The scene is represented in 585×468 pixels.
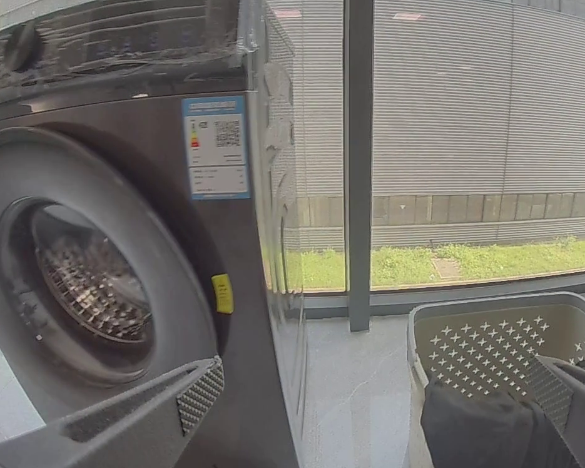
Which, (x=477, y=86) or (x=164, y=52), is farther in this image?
(x=477, y=86)

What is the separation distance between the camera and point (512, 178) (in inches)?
36.64

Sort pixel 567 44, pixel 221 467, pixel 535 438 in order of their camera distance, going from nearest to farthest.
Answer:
pixel 535 438, pixel 221 467, pixel 567 44

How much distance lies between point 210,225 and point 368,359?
2.389 ft

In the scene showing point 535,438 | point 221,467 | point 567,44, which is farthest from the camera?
point 567,44

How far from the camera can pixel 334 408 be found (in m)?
0.77

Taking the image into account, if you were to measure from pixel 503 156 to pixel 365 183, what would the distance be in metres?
0.52

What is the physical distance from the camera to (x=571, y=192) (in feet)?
3.01

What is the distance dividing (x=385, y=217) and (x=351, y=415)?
60.8 cm

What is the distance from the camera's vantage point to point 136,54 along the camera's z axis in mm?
305

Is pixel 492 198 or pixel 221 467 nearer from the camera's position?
pixel 221 467

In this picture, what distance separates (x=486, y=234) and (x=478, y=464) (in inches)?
35.67

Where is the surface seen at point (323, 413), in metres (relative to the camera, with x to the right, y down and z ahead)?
(0.060, 0.444, 0.758)

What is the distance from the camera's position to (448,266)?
1081mm

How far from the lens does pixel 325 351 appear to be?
97.1 centimetres

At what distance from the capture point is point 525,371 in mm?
567

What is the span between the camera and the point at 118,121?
340 millimetres

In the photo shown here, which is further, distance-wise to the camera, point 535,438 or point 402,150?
point 402,150

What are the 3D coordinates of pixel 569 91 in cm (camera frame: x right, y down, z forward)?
(93.0, -48.3, 78.3)

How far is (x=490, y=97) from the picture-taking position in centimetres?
84.1

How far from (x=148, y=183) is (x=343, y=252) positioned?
798mm

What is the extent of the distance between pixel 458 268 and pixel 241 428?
91.4 centimetres

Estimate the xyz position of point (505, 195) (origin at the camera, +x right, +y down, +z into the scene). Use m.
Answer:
(0.730, -0.124, 0.957)
